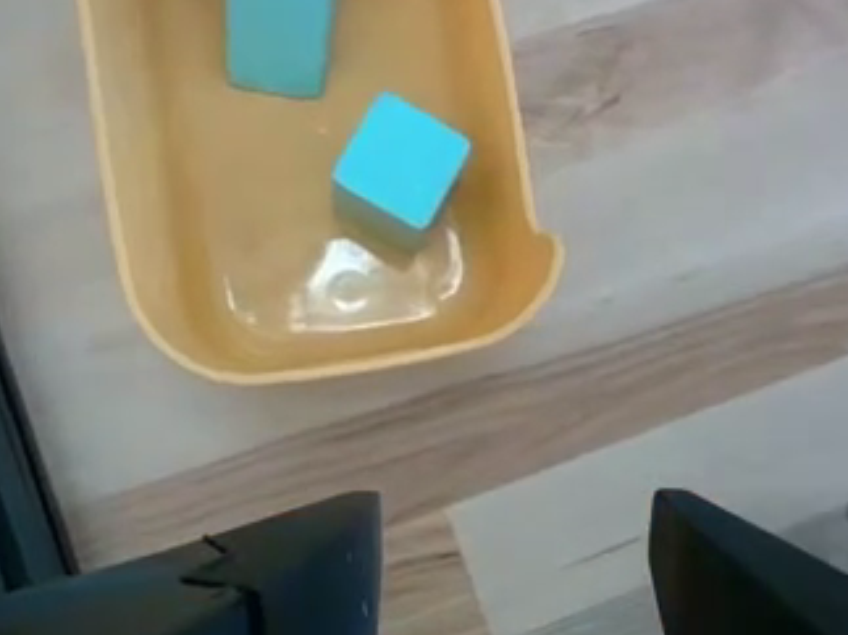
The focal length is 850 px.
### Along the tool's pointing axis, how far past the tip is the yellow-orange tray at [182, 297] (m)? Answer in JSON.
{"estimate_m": 0.131}

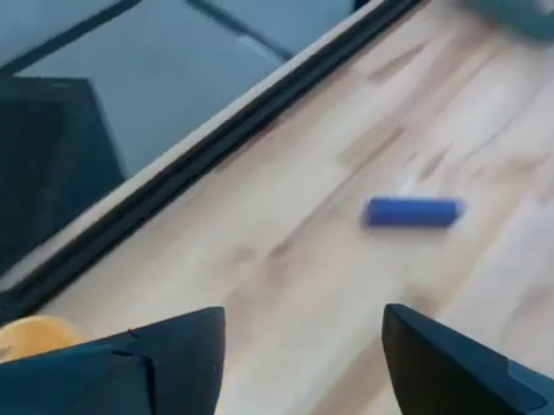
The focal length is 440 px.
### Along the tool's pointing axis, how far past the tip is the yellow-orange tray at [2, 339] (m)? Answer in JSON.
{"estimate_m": 0.131}

